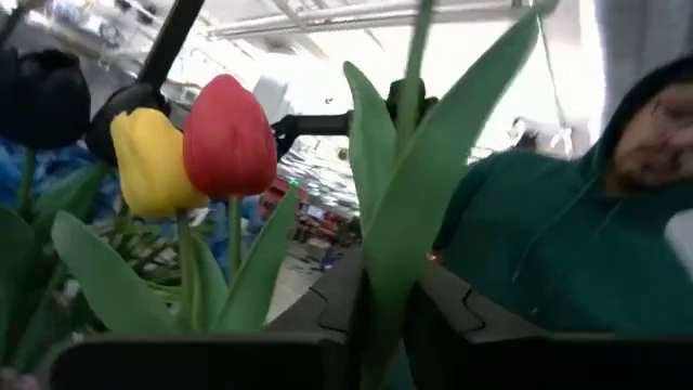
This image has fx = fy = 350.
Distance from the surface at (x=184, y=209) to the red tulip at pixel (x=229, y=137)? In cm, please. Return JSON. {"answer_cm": 3.8}
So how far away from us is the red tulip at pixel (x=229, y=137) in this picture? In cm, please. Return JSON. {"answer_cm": 12.5}
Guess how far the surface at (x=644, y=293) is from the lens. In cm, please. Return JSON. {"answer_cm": 42.8}
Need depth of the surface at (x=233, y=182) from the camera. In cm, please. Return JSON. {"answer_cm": 12.9}
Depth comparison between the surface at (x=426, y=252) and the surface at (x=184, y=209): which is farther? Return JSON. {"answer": "surface at (x=184, y=209)"}
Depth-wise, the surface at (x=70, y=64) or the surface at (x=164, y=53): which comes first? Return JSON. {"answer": "surface at (x=70, y=64)"}
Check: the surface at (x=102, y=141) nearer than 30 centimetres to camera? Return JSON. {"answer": true}
